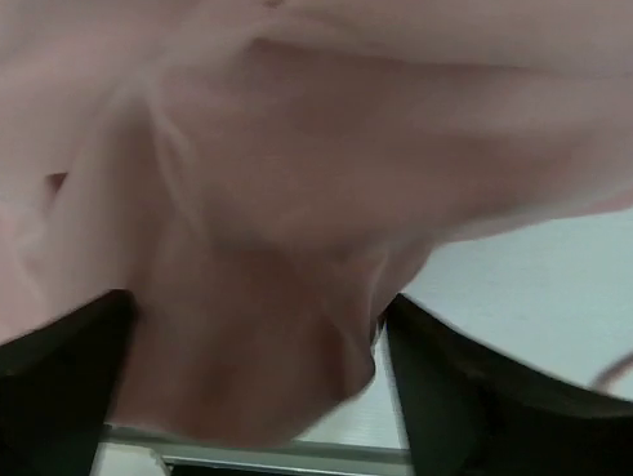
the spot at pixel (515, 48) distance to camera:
14 cm
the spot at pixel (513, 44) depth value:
14 cm
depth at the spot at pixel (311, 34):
14 cm
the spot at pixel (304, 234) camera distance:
15 cm
